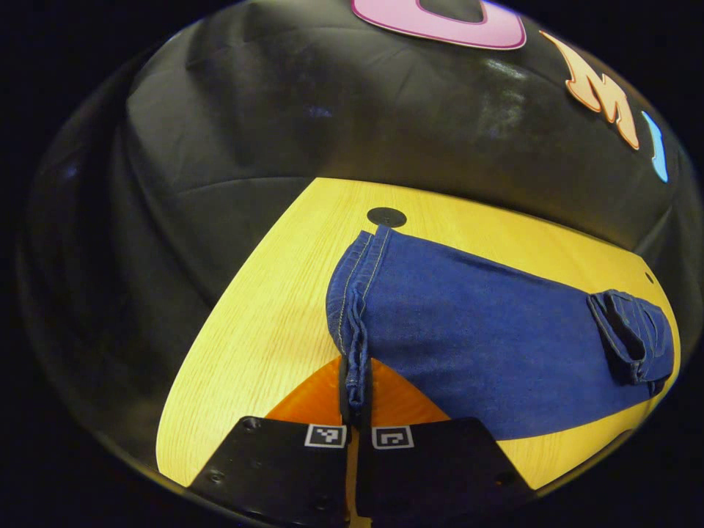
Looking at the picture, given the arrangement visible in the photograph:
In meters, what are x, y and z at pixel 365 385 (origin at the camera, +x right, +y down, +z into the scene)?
(0.006, 0.067, 0.101)

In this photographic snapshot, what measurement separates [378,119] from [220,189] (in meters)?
0.319

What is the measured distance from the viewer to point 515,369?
12.9cm

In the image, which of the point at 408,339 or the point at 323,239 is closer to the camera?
the point at 408,339

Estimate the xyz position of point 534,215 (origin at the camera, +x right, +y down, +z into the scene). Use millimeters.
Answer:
(369, -115, 363)

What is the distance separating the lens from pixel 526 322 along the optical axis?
164 millimetres

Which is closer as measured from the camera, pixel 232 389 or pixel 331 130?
pixel 232 389

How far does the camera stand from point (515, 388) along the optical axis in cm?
11.7

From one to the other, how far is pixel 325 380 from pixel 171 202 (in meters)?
0.523

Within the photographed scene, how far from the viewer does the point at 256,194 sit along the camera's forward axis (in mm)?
396

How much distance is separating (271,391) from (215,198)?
16.68 inches

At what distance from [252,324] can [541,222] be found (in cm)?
51.5

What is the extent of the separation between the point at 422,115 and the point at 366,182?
0.545 ft

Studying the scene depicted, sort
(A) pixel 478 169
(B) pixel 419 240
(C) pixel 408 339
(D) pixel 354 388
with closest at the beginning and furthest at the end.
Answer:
(D) pixel 354 388
(C) pixel 408 339
(B) pixel 419 240
(A) pixel 478 169

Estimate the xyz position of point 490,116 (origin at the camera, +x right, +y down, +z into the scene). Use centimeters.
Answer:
(21.2, -26.5, 24.9)

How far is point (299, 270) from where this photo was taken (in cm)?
21.0

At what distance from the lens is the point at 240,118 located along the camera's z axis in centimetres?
30.2

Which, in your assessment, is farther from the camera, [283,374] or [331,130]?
[331,130]

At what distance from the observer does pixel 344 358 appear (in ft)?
0.423

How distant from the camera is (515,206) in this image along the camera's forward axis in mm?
360

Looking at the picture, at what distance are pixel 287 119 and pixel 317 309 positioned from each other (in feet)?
1.141

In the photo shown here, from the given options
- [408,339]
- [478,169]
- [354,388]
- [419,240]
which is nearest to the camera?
[354,388]

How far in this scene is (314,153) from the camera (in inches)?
14.03
